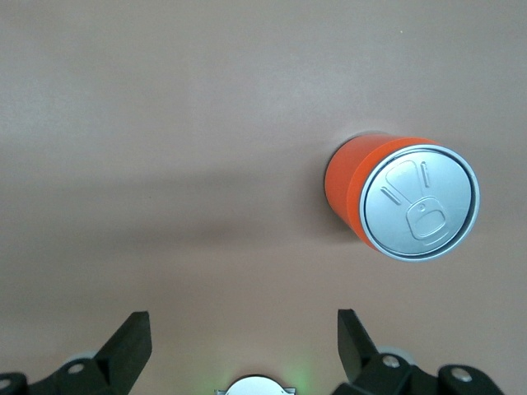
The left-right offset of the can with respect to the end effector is 20 centimetres to the right.
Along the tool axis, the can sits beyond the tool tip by 26 centimetres.
